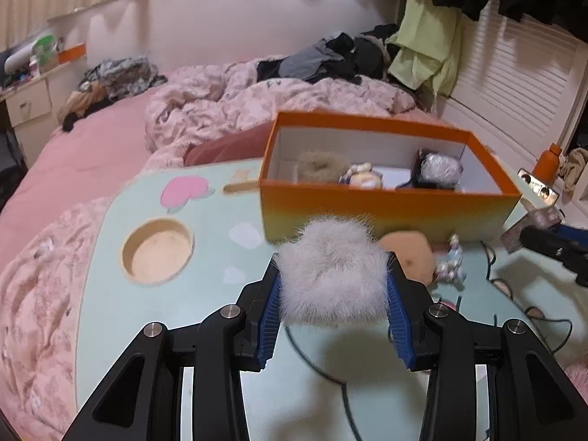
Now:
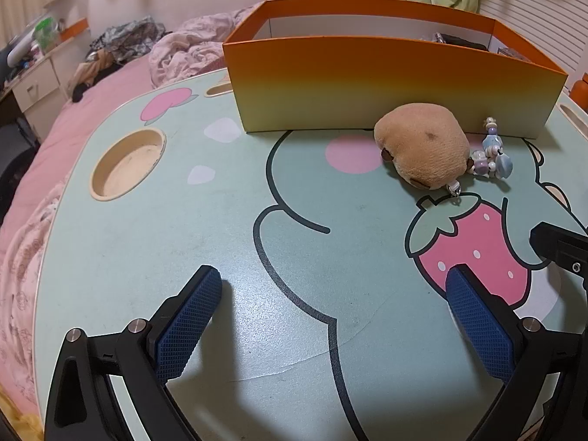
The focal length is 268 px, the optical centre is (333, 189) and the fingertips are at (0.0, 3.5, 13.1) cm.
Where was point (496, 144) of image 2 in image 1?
[456, 259]
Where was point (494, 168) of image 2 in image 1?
[452, 277]
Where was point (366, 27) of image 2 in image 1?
[360, 143]
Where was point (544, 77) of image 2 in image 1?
[500, 202]
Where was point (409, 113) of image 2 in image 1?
[395, 243]
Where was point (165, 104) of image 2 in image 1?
[184, 192]
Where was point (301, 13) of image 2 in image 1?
[307, 125]
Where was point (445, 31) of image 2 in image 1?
[426, 145]
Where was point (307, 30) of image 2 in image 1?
[311, 142]
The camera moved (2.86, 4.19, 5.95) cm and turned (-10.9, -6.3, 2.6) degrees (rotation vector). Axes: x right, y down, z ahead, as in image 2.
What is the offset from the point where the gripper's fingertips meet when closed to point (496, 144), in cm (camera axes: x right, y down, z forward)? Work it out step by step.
In image 1: (456, 259)
Lens distortion: too large to triangulate
Estimated depth ~ 14.1 cm
Right of the camera ~ 10.0 cm
Down from the camera ~ -2.8 cm
Offset = (right, down, depth) - fingertips = (10.0, -2.8, 14.1) - (0.0, 3.5, 13.1) = (10.0, -6.3, 1.0) cm
Is that point where the fingertips would close? no
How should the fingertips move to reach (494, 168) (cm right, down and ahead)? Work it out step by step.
In image 1: (452, 277)
Lens distortion: too large to triangulate
Estimated depth ~ 14.0 cm
Right of the camera ~ 9.7 cm
Down from the camera ~ -1.3 cm
Offset = (right, down, depth) - fingertips = (9.7, -1.3, 14.0) - (0.0, 3.5, 13.1) = (9.7, -4.8, 0.9) cm
Is that point where the fingertips would close? no
